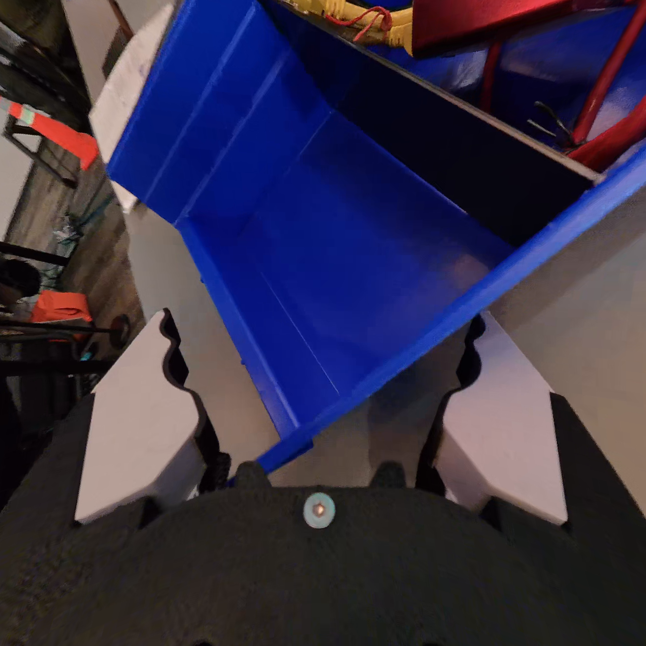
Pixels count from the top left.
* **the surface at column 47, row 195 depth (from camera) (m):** 3.161
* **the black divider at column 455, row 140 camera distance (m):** 0.108
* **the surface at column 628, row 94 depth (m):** 0.121
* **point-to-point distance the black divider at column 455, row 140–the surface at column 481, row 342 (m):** 0.081
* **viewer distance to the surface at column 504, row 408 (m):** 0.074
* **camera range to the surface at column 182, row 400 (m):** 0.075
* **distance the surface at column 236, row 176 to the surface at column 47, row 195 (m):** 4.517
